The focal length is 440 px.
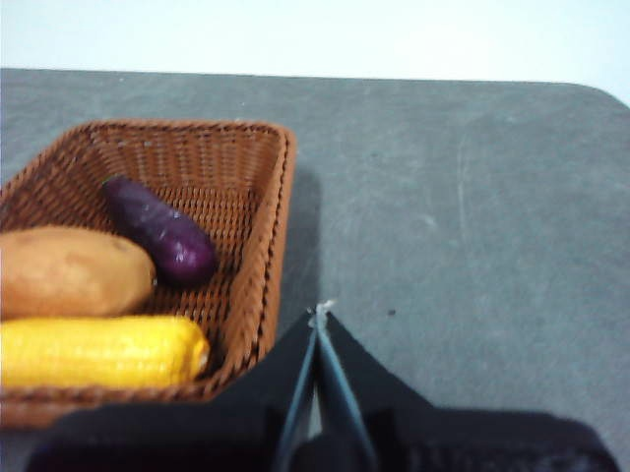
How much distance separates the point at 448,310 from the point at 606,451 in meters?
0.26

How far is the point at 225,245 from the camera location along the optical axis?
0.34 meters

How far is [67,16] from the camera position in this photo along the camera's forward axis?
0.67 meters

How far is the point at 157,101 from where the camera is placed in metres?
0.61

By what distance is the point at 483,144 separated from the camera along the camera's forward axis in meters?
0.52

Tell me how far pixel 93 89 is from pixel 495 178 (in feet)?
1.82

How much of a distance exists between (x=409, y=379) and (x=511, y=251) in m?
0.16

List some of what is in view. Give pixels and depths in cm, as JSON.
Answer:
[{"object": "wicker basket", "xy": [267, 231], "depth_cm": 26.7}, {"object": "purple eggplant", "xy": [159, 229], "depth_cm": 28.2}, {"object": "potato", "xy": [74, 270], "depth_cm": 23.1}, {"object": "yellow corn cob", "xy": [99, 350], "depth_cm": 20.6}]

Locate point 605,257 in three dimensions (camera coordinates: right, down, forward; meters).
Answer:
(0.226, 0.018, 0.356)

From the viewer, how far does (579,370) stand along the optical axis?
268 mm

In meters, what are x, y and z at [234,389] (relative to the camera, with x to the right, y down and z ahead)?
(-0.017, 0.029, 0.083)

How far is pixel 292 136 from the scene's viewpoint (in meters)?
0.38

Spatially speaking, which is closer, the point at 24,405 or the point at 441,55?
the point at 24,405

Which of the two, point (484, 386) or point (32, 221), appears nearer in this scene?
point (484, 386)

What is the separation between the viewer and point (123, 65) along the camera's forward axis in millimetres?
709

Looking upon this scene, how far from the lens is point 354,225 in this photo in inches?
15.11

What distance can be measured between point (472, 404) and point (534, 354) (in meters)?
0.06

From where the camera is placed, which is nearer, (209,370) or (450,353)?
(209,370)
